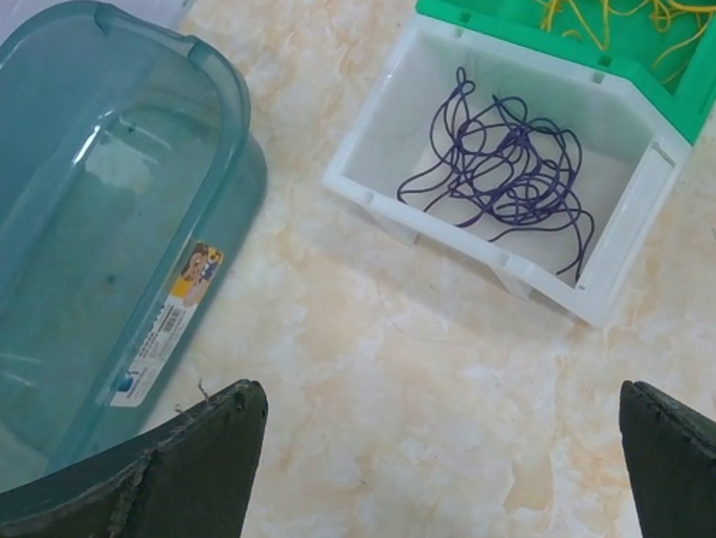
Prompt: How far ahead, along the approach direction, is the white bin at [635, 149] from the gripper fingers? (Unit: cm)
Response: approximately 23.3 centimeters

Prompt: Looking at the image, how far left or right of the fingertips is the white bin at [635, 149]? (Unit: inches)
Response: right by 4.6 inches

